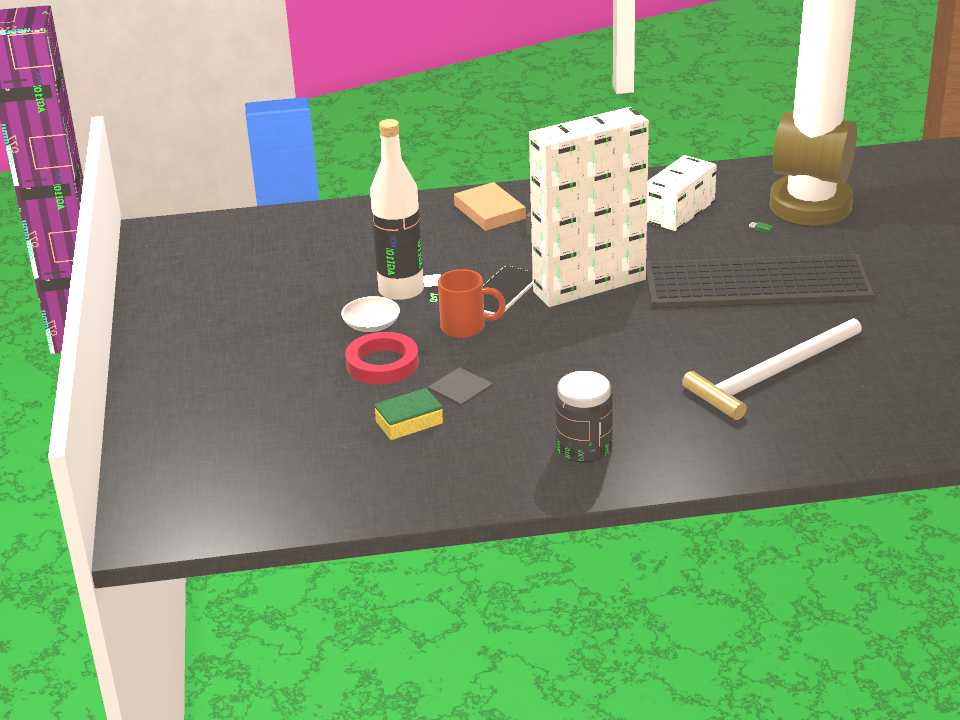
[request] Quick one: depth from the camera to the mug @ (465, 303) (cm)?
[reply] Around 263 centimetres.
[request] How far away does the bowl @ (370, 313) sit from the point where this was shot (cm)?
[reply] Around 272 centimetres.
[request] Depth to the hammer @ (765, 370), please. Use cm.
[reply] Around 251 centimetres.
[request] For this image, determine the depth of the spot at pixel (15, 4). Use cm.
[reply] Around 402 centimetres.
